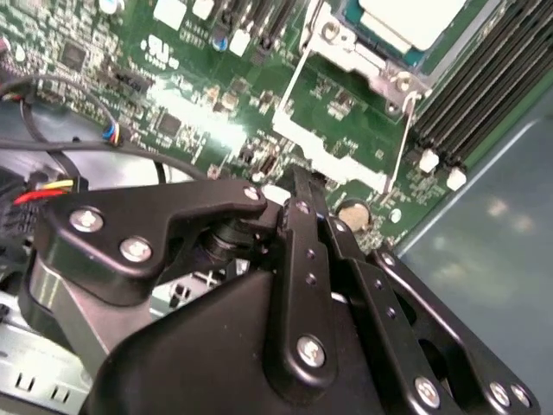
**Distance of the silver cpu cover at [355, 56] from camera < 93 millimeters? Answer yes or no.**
no

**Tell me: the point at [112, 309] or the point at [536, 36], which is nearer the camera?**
the point at [112, 309]

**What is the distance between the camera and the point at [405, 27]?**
159 millimeters

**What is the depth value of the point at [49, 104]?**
204 millimeters

